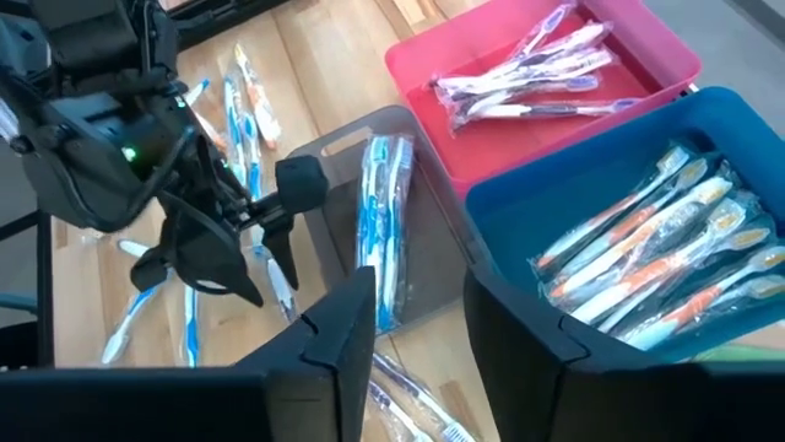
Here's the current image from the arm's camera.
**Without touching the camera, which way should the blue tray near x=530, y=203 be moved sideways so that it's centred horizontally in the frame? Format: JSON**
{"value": "left"}

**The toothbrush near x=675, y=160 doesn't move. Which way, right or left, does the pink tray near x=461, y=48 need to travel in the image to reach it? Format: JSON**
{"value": "right"}

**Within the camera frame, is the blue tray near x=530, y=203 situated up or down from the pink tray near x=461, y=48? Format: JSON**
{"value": "down"}

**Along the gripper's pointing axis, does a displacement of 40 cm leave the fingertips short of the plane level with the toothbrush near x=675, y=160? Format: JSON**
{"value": false}

